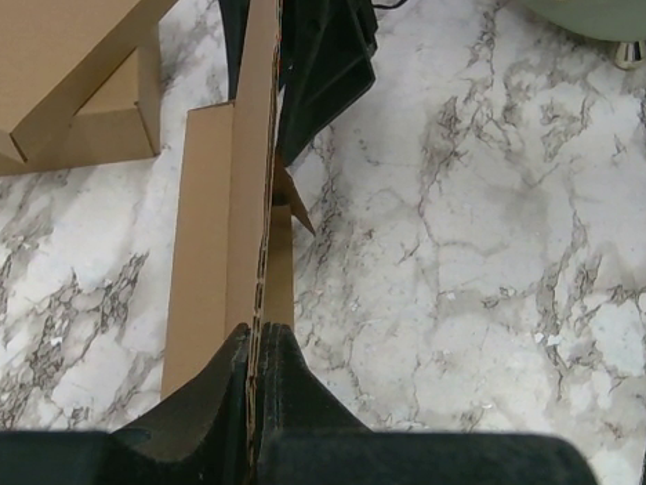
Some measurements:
[request] So how far away from us is the spot at column 28, row 166 in this picture in centimetres? Spell it out.
[reply] forty-three centimetres
[request] Which is closer to the camera if you compare the spot at column 64, row 67 and the spot at column 300, row 111?
[reply] the spot at column 300, row 111
[request] Could you check which is nearer to the camera, the spot at column 508, row 37 or the spot at column 471, row 376?
[reply] the spot at column 471, row 376
[request] distance camera the spot at column 482, row 55
[centimetres] Spell it out.
[reply] fifty-four centimetres
[request] What depth does the camera see the spot at column 438, row 261 at in centimetres? Spell it out.
[reply] forty-two centimetres
[request] How far apart, point to point, are the spot at column 28, row 166 and the spot at column 508, row 37 in centimetres? Spell it out.
[reply] forty-six centimetres
